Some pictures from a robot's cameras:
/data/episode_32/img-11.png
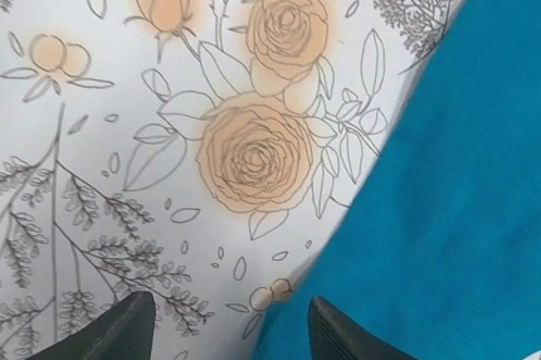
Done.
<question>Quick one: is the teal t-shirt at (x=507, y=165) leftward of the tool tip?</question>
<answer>no</answer>
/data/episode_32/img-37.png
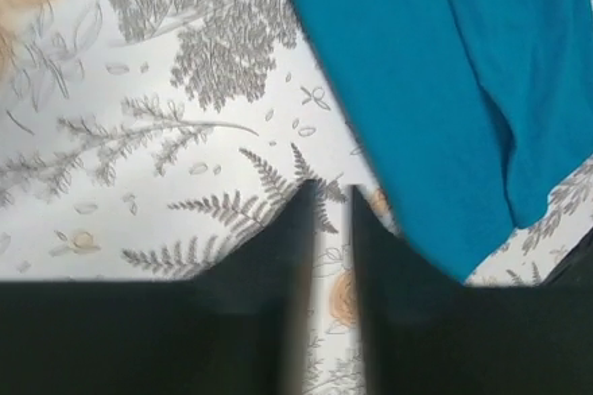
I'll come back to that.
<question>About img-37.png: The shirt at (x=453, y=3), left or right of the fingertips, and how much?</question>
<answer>0.069m to the right, roughly.</answer>
